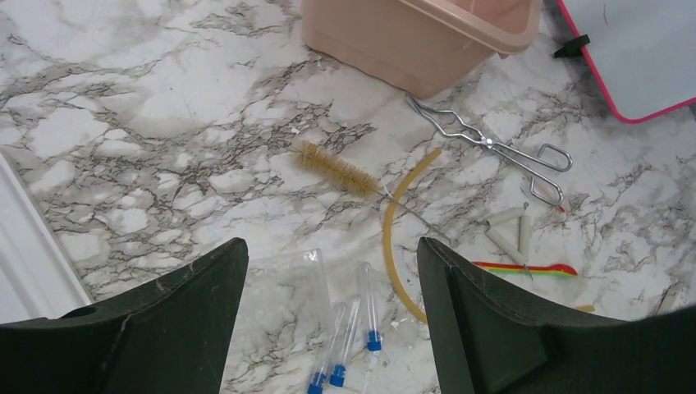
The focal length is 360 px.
Suppose the image is mirrored top-to-bottom; is the bristle brush @ (349, 178) then positioned higher in it than the long tan rubber tube @ (412, 307)?

no

A curtain is raised over the photo from its bottom edge. Which of the long tan rubber tube @ (412, 307) or the bristle brush @ (349, 178) gets covered first?

the long tan rubber tube

